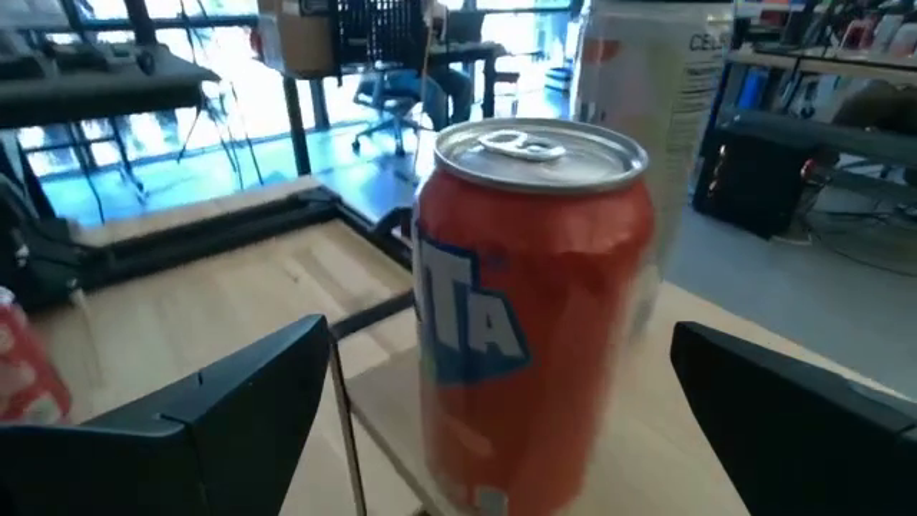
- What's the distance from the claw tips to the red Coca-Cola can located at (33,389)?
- 406 mm.
